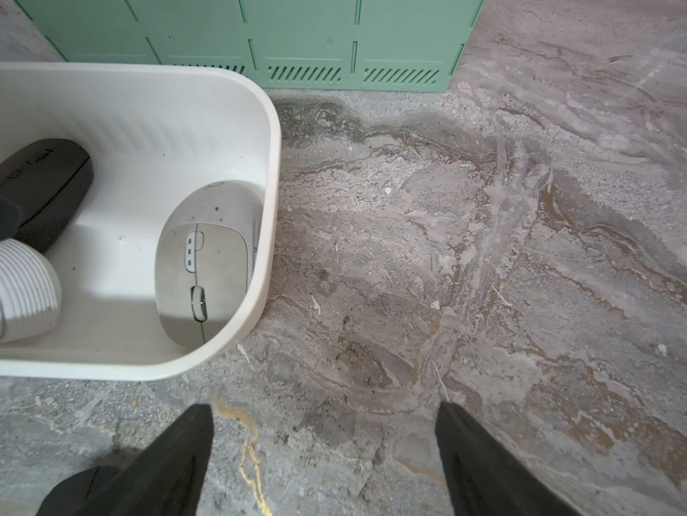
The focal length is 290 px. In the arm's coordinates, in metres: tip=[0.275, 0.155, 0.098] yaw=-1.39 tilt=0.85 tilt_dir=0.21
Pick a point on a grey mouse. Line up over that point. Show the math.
Grey mouse: at (207, 246)
Where the gripper would land: (340, 401)
Offset right in the picture ≈ -0.076 m
Offset up in the picture ≈ 0.078 m
Picture right, in the arm's axes = (cos(yaw), sin(yaw)) = (cos(-1.39), sin(-1.39)) = (0.180, -0.984)
Picture up, in the arm's axes = (-sin(yaw), cos(yaw)) = (0.984, 0.180)
Move = offset right × picture right + offset up × picture up = -0.076 × (0.180, -0.984) + 0.078 × (0.984, 0.180) = (0.063, 0.089) m
New position = tip + move = (0.275, 0.155) + (0.063, 0.089) = (0.338, 0.244) m
Distance to move = √(0.063² + 0.089²) = 0.109 m
Already lined up (within 0.02 m)? 0.109 ≥ 0.02, so no
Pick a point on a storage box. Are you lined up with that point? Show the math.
Storage box: at (173, 130)
Where the gripper would land: (340, 401)
Offset right in the picture ≈ -0.125 m
Offset up in the picture ≈ 0.174 m
Picture right, in the arm's axes = (cos(yaw), sin(yaw)) = (cos(-1.39), sin(-1.39)) = (0.180, -0.984)
Picture up, in the arm's axes = (-sin(yaw), cos(yaw)) = (0.984, 0.180)
Move = offset right × picture right + offset up × picture up = -0.125 × (0.180, -0.984) + 0.174 × (0.984, 0.180) = (0.149, 0.154) m
New position = tip + move = (0.275, 0.155) + (0.149, 0.154) = (0.424, 0.309) m
Distance to move = √(0.149² + 0.154²) = 0.214 m
Lined up (within 0.02 m)? 0.214 ≥ 0.02, so no
